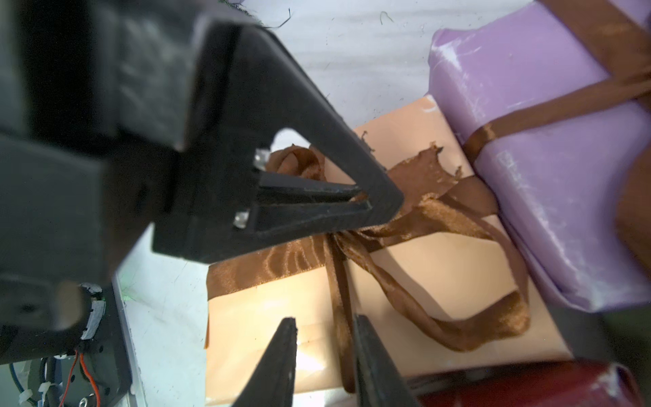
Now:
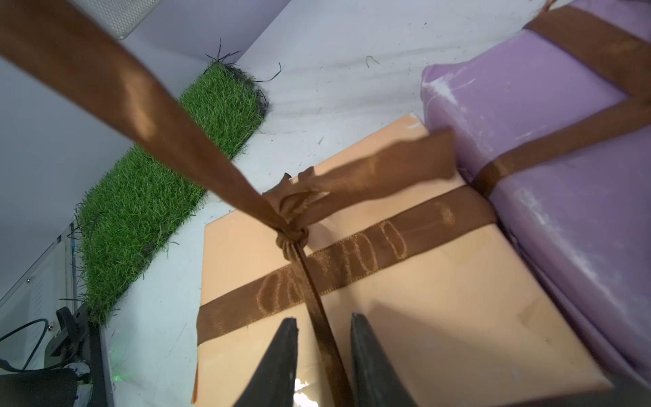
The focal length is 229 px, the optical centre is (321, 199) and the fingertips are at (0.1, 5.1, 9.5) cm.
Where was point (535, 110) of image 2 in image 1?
[529, 83]
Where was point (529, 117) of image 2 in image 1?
[523, 88]
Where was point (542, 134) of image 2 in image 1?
[530, 104]
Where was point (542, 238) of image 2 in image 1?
[512, 193]
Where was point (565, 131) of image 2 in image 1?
[551, 104]
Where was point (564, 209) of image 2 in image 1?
[536, 171]
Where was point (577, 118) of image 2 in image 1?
[563, 93]
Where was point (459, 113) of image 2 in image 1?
[461, 79]
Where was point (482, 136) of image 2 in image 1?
[479, 102]
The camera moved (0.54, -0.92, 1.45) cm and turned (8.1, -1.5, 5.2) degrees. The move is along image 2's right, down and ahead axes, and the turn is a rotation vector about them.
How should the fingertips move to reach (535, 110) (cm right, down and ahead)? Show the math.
Match in image 1: (529, 83)
Lens distortion: small
Corrected for the turn = (529, 83) rotated by (-8.1, 1.5, -5.2) degrees = (517, 102)
Parallax in x = 517 − 535 = -18 px
Pixels from centre = 517 − 321 = 196 px
Depth = (focal length × move right − pixels from centre × move ahead) / parallax = (229 × 0.54 − 196 × 1.45) / (-18) = (123.66 − 284.2) / (-18) = -160.54 / (-18) = 8.9 cm
Right of the camera ≈ 8.4 cm
Down from the camera ≈ -3.2 cm
From the fingertips = (right, down, depth) − fingertips = (8.4, -3.2, 8.9) − (0.1, 5.1, 9.5) = (8.3, -8.3, -0.6) cm
Between the fingers? no
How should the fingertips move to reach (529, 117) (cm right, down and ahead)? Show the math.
Match in image 1: (523, 88)
Lens distortion: small
Corrected for the turn = (523, 88) rotated by (-8.1, 1.5, -5.2) degrees = (512, 107)
Parallax in x = 512 − 529 = -17 px
Pixels from centre = 512 − 321 = 191 px
Depth = (focal length × move right − pixels from centre × move ahead) / parallax = (229 × 0.54 − 191 × 1.45) / (-17) = (123.66 − 276.95) / (-17) = -153.29 / (-17) = 9.0 cm
Right of the camera ≈ 8.2 cm
Down from the camera ≈ -3.0 cm
From the fingertips = (right, down, depth) − fingertips = (8.2, -3.0, 9.0) − (0.1, 5.1, 9.5) = (8.1, -8.1, -0.5) cm
Between the fingers? no
